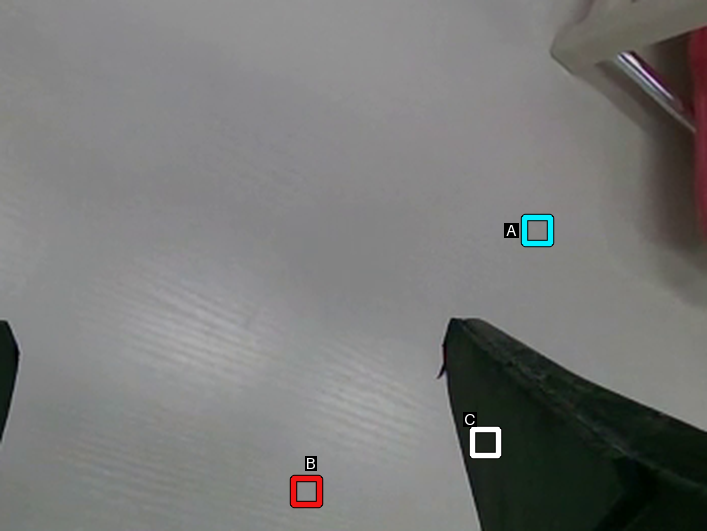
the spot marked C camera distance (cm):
13.2
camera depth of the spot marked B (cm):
33.3
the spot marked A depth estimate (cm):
40.4
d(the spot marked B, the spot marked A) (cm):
17.2
